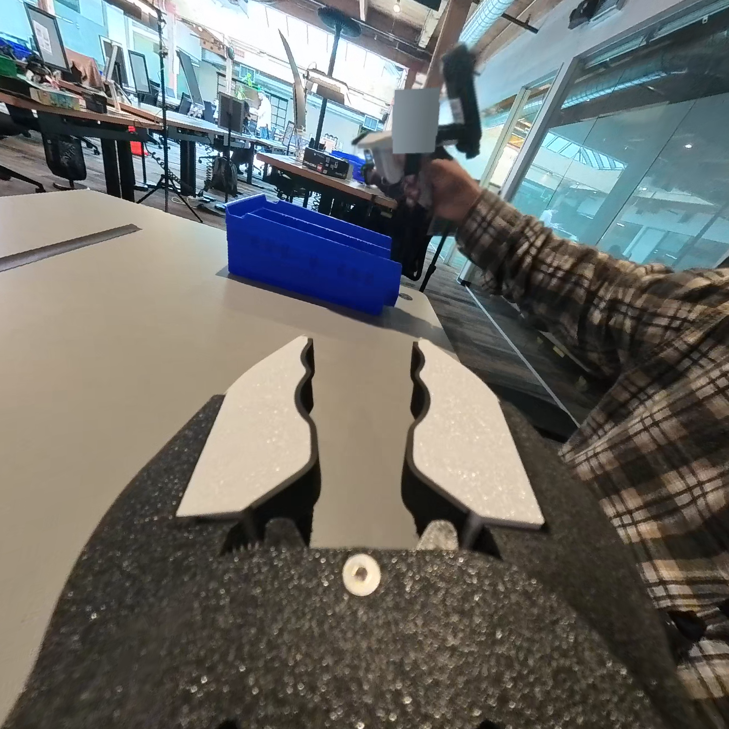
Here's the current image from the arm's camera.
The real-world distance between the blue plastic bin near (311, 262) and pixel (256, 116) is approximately 240.2 in.
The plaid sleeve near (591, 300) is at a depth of 16.2 in.
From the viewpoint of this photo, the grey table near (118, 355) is 11.3 in away.
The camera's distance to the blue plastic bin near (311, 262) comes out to 19.3 in.
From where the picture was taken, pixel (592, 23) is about 113.2 in away.
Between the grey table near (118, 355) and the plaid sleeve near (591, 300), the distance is 21.9 in.
